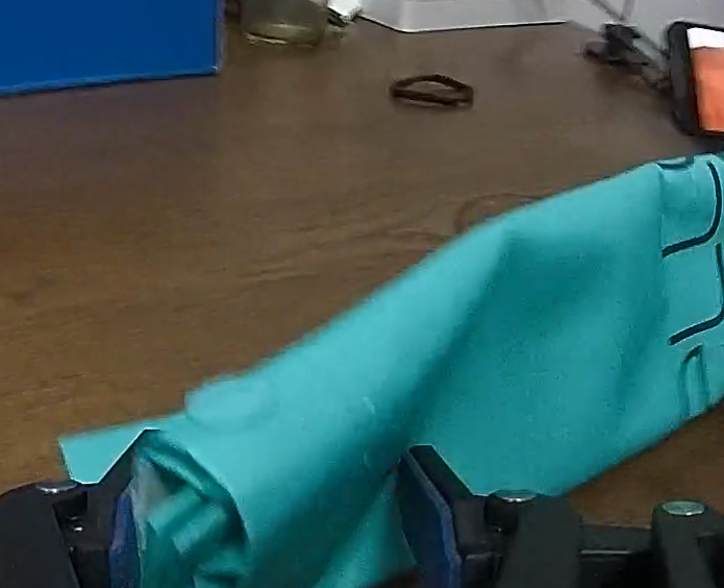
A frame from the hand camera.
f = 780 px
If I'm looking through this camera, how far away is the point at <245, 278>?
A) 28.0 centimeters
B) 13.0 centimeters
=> A
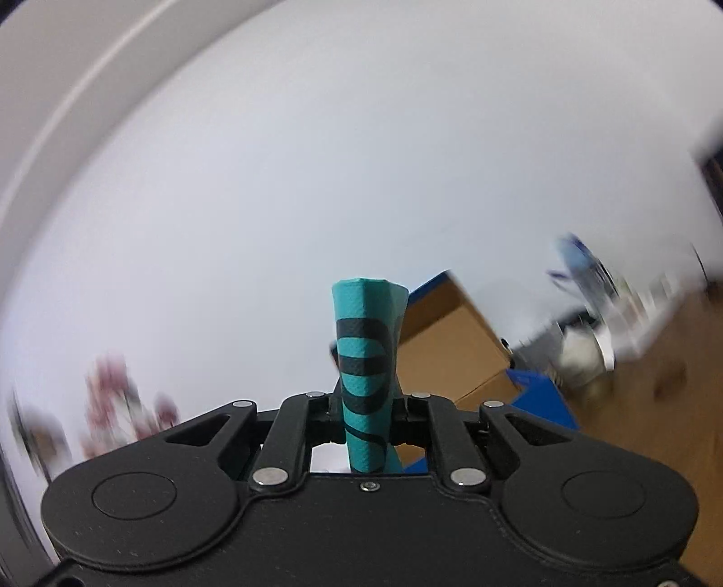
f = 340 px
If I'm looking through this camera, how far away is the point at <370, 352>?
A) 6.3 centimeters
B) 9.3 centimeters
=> B
